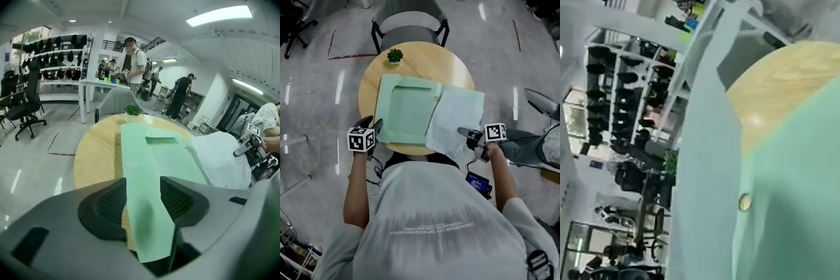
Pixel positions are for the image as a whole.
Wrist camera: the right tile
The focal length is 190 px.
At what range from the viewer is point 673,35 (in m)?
2.725

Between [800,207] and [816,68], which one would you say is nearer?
[800,207]

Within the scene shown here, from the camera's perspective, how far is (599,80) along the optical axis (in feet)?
8.965

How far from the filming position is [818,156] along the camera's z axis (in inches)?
6.77

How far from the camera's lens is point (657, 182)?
259.6cm

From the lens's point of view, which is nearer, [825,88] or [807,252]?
[807,252]

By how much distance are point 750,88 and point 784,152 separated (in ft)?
0.670

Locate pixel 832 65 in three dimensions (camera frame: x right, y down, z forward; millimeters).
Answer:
(152, -99, 214)

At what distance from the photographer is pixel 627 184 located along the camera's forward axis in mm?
3166

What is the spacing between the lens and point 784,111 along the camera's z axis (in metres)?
0.265

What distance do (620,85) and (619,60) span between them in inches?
14.74

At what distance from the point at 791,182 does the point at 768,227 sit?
0.190 feet

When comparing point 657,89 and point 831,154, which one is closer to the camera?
point 831,154

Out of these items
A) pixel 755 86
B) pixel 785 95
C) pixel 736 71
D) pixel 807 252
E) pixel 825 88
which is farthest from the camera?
pixel 736 71

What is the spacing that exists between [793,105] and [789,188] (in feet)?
0.380

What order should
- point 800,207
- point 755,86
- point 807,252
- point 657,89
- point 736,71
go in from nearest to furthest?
1. point 807,252
2. point 800,207
3. point 755,86
4. point 736,71
5. point 657,89

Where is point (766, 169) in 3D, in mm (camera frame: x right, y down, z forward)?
(84, 35, 239)

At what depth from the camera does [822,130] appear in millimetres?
179

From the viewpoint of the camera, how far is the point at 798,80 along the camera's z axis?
0.860 ft

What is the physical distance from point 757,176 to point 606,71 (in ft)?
9.435

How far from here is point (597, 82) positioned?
276.5 centimetres

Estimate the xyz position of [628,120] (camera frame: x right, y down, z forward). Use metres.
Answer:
(-1.166, -0.364, 3.274)

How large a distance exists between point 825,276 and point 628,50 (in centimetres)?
298.7
